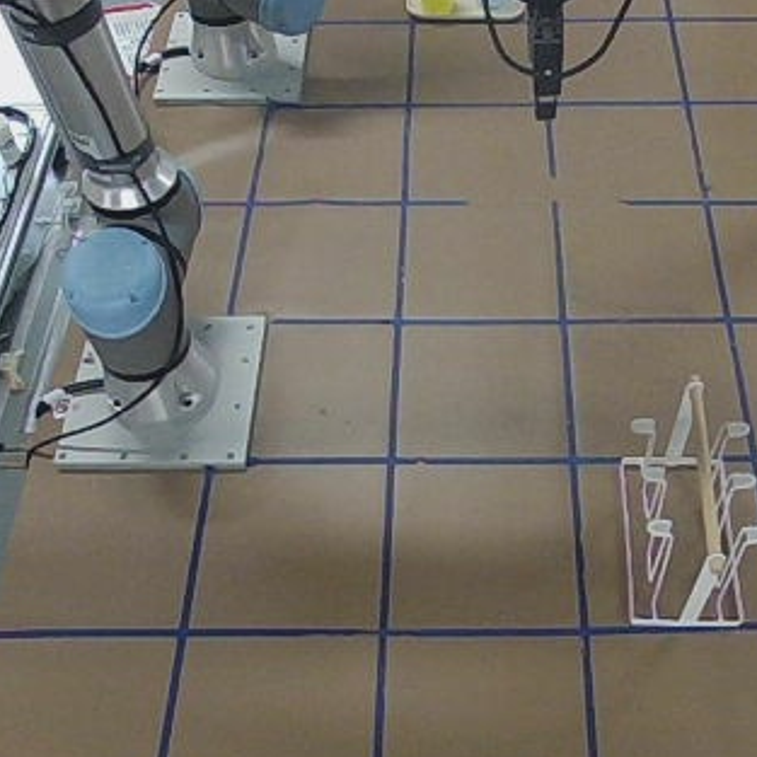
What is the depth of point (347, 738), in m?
1.00
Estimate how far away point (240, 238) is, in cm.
138.7
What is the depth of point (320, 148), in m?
1.49
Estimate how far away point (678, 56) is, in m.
1.61
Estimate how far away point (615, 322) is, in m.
1.30
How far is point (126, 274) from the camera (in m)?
1.03
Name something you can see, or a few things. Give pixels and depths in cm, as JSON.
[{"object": "white wire cup rack", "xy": [688, 559], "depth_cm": 110.5}]
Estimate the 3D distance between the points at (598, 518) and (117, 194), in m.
0.71
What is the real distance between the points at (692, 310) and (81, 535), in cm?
90.0
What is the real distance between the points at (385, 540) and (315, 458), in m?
0.16
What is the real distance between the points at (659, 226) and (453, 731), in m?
0.85
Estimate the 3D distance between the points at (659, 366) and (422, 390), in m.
0.34
